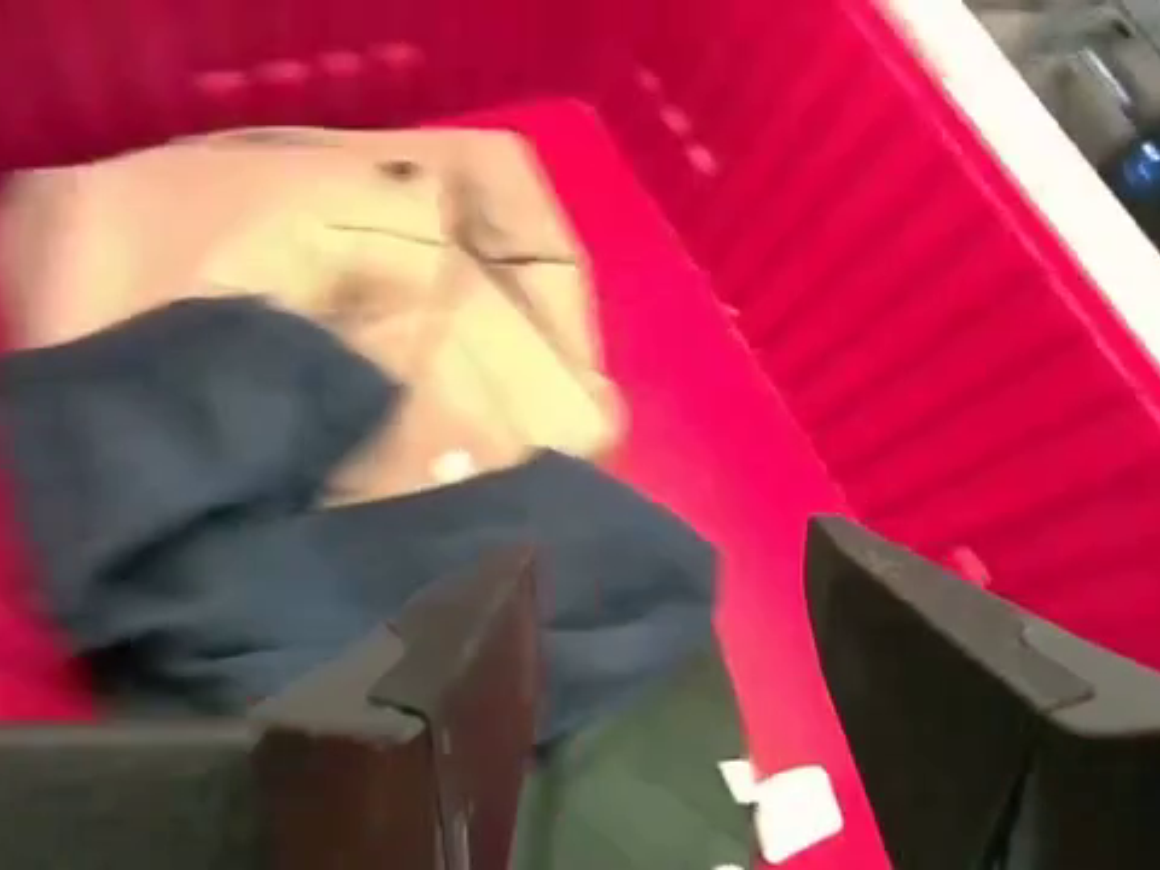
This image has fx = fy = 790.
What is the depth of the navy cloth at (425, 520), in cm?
29.8
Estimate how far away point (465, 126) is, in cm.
50.6
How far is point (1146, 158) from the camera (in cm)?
194.2
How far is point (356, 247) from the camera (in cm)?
38.4
